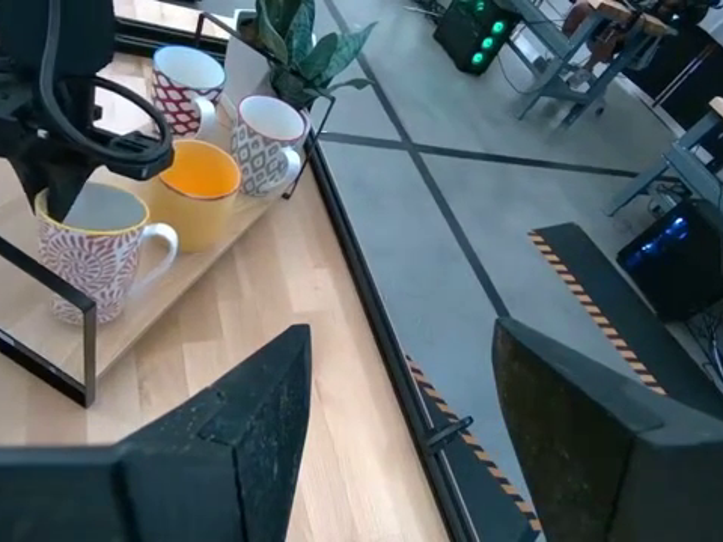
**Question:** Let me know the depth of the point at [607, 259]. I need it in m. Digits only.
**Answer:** 2.55

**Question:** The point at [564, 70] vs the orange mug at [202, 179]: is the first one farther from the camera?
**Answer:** Yes.

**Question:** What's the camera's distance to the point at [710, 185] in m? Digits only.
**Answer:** 2.41

